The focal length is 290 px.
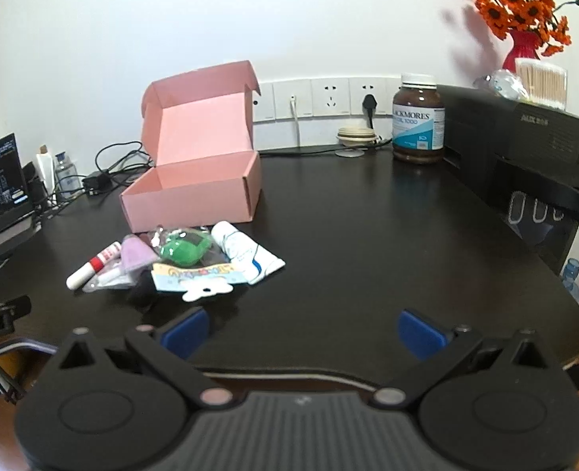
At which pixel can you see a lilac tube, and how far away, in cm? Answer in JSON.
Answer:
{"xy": [137, 254], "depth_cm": 26.1}

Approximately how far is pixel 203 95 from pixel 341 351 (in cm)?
43.7

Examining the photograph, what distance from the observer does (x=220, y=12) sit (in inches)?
20.46

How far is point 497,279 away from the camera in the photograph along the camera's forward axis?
217 mm

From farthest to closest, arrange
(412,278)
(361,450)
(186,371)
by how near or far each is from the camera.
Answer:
(412,278) → (186,371) → (361,450)

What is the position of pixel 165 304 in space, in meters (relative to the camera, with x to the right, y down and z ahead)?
(-0.111, 0.061, 0.241)

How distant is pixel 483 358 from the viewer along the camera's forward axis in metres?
0.071

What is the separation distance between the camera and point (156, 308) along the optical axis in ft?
0.776

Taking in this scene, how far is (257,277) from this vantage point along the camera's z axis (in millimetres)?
258

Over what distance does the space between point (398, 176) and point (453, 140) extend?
174 mm

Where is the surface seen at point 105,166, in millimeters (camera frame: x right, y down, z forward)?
(-534, -201, 715)

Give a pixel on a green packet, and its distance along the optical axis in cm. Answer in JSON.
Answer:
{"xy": [185, 248], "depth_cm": 25.9}

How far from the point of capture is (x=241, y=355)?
19.0 cm

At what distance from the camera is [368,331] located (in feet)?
0.646

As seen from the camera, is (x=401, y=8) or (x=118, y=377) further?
(x=401, y=8)

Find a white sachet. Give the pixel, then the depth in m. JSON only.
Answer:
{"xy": [248, 256], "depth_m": 0.281}

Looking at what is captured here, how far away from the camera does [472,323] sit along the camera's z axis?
0.601 ft

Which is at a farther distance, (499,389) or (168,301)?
(168,301)

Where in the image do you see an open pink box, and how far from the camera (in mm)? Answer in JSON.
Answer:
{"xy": [196, 197], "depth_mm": 338}

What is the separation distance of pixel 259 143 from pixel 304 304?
0.530 m

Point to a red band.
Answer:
(96,266)

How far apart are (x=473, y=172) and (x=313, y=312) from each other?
402mm

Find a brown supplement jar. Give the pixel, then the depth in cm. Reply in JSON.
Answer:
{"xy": [418, 119], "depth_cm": 44.3}
